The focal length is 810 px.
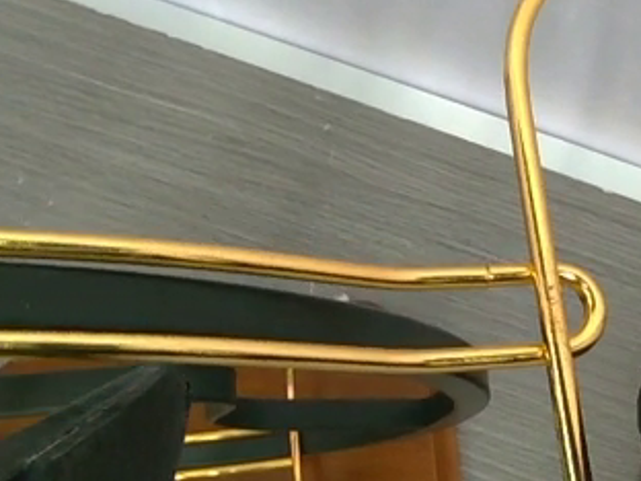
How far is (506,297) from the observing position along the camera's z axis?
1.285ft

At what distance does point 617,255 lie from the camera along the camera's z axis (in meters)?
0.395

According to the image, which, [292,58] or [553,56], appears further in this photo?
[292,58]

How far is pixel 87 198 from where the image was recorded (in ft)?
1.412

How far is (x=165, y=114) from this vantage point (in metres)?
0.445

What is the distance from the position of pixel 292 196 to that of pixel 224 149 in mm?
45

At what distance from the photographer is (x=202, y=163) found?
0.433 metres

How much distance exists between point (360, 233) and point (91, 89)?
0.167 m

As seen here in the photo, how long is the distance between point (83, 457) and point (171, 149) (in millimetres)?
340

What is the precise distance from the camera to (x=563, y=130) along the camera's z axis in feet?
1.401

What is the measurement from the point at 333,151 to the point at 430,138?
51 mm

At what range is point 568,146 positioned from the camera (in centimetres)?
41.9

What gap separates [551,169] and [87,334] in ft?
1.031

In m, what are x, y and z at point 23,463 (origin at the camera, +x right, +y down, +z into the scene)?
(-0.035, 0.026, 0.098)

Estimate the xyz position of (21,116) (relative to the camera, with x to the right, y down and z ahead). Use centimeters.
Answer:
(-15.6, -6.5, 45.1)

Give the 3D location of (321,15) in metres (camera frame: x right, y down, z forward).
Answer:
(0.002, -0.119, 0.437)

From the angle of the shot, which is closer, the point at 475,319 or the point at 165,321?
the point at 165,321

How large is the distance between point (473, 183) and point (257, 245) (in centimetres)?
11.5

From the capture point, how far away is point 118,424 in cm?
12.1

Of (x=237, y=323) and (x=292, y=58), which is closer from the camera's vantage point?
(x=237, y=323)

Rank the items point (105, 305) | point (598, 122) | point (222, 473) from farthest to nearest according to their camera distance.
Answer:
point (598, 122), point (222, 473), point (105, 305)

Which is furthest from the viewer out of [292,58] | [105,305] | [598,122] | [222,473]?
[292,58]

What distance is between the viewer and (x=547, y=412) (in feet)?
1.214
